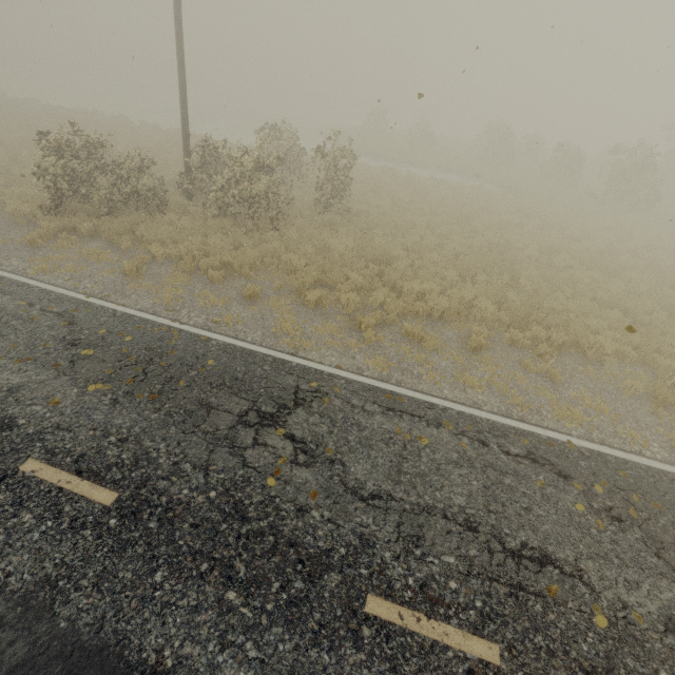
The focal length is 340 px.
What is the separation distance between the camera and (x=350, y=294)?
8.77 m

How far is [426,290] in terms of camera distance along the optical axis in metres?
9.77

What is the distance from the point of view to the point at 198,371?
6531 mm

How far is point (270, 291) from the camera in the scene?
9.47m

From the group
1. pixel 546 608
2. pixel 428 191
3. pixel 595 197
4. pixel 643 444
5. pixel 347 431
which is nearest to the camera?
pixel 546 608

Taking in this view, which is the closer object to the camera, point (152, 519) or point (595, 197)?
point (152, 519)

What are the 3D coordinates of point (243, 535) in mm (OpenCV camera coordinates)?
(-1212, 2538, 4332)

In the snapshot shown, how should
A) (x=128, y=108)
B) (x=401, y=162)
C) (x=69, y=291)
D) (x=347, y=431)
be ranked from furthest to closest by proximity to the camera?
(x=128, y=108) > (x=401, y=162) > (x=69, y=291) > (x=347, y=431)

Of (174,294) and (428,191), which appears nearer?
(174,294)

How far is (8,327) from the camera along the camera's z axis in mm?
6906

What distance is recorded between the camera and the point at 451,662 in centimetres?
359

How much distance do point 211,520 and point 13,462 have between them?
2994 mm

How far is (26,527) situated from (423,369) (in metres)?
6.90

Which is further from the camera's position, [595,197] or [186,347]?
[595,197]

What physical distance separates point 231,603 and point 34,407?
449cm

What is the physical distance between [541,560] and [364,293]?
732 cm

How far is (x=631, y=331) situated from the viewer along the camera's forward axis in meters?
1.90

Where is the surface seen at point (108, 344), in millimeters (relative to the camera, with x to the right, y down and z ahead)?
(-4657, 139, 6852)

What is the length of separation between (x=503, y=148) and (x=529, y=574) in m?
31.3

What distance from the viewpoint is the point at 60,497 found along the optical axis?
14.6ft

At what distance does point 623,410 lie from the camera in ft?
23.8
